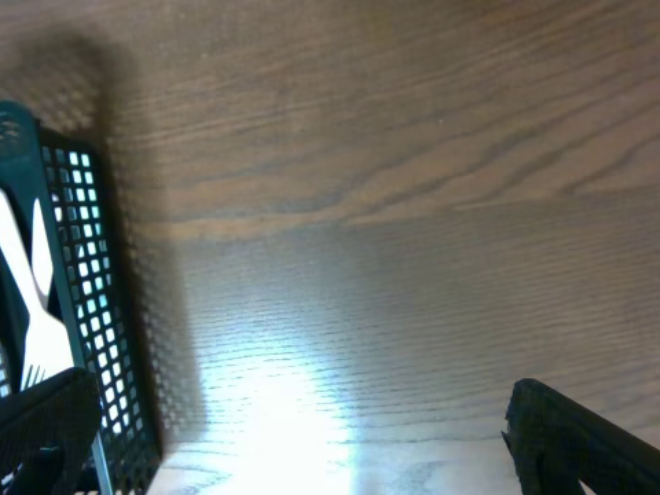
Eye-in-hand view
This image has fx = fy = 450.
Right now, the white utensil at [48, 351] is 31.1 cm from the gripper tips.
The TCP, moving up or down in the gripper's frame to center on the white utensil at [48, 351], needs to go 14.2 cm down.
